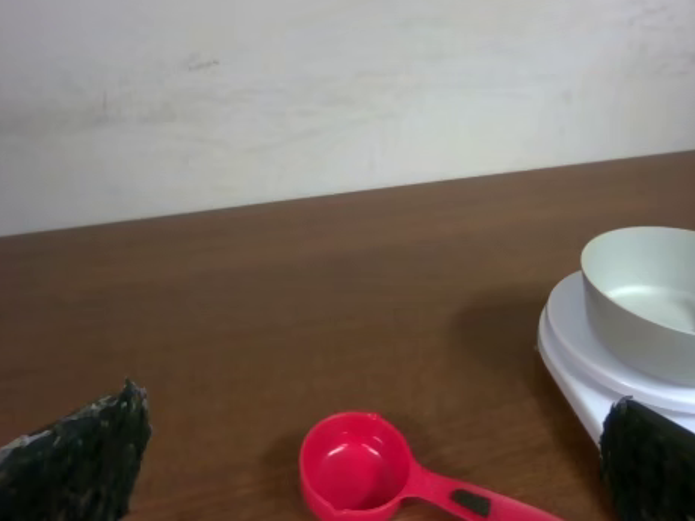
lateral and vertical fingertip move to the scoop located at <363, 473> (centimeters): left 1.0 and down 16.3
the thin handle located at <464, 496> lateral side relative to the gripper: right
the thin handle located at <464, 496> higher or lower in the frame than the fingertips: lower
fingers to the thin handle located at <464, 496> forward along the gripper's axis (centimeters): 9.8
